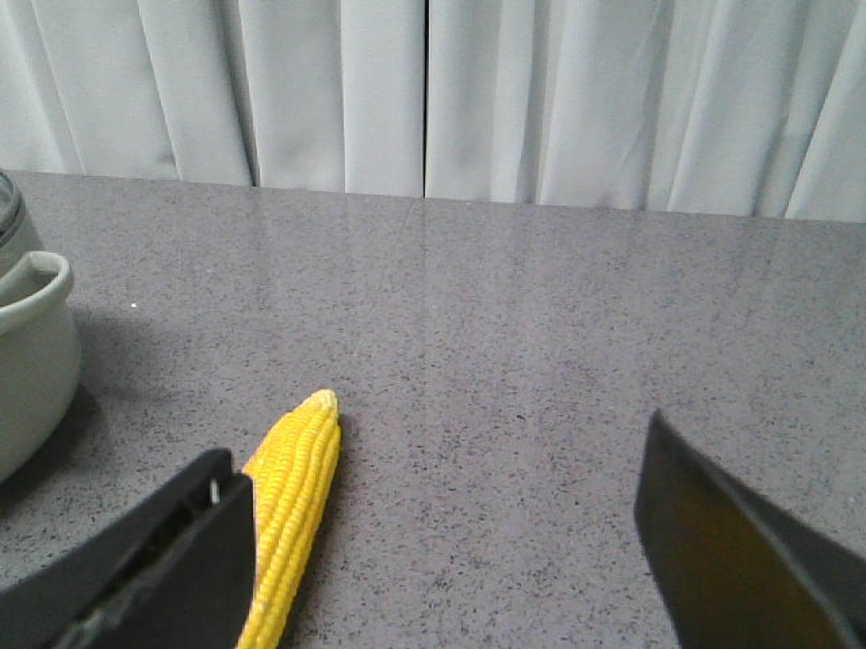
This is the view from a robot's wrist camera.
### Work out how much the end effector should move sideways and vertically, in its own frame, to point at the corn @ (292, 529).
Left by 0.067 m, then down by 0.134 m

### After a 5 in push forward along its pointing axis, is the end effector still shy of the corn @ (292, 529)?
Yes

